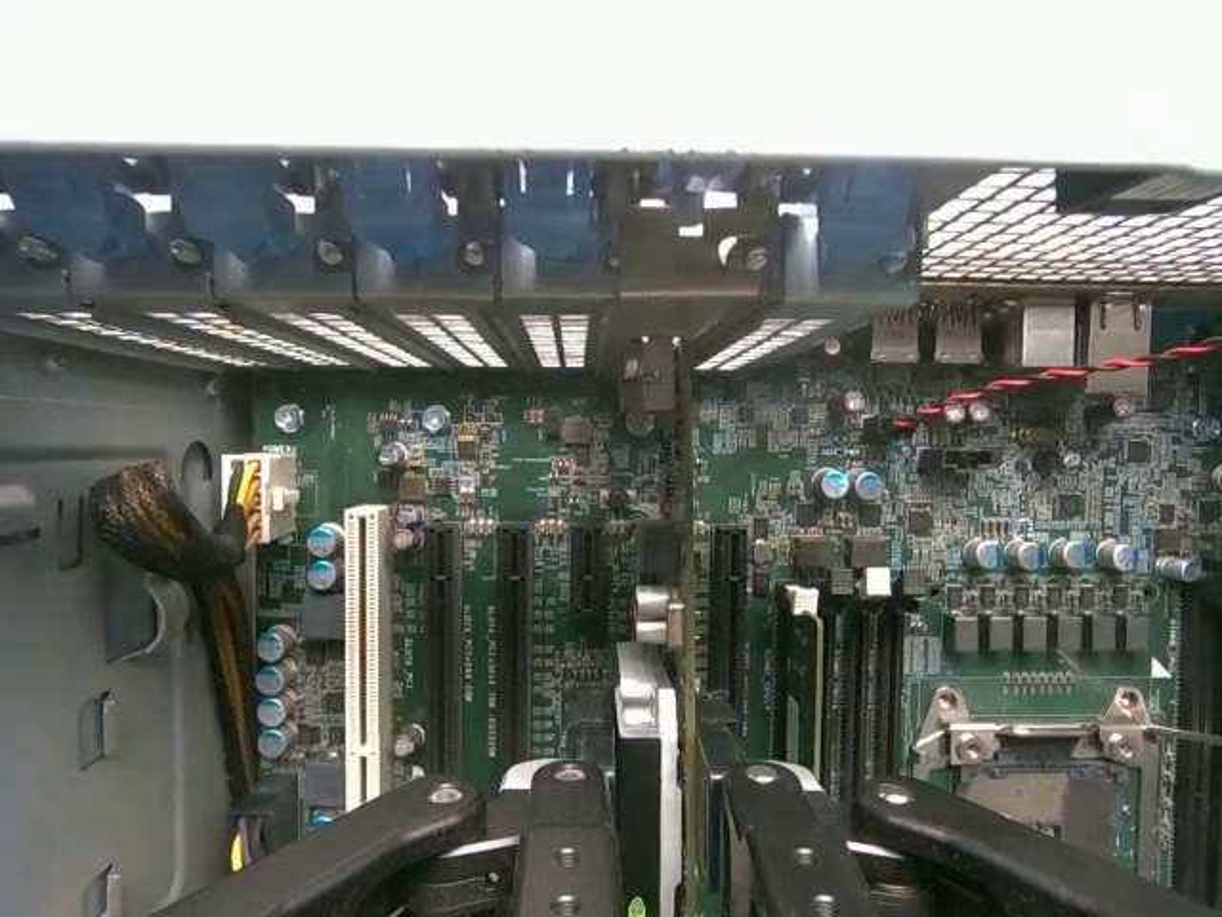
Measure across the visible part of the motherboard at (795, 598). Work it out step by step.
Physical size ≈ 27.5 cm
Endpoints: (257, 565), (1179, 623)
Size in the image = √((1179 − 257)² + (623 − 565)²) = 924 px
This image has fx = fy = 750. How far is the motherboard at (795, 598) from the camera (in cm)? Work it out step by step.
Depth = focal length × physical size ÷ size in the image = 750 × 27.5 ÷ 924 = 22.3 cm
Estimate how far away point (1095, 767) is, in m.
0.22
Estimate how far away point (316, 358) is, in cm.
18.6
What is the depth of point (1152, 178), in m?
0.08
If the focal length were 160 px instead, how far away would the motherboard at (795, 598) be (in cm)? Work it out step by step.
Depth = focal length × physical size ÷ size in the image = 160 × 27.5 ÷ 924 = 4.8 cm
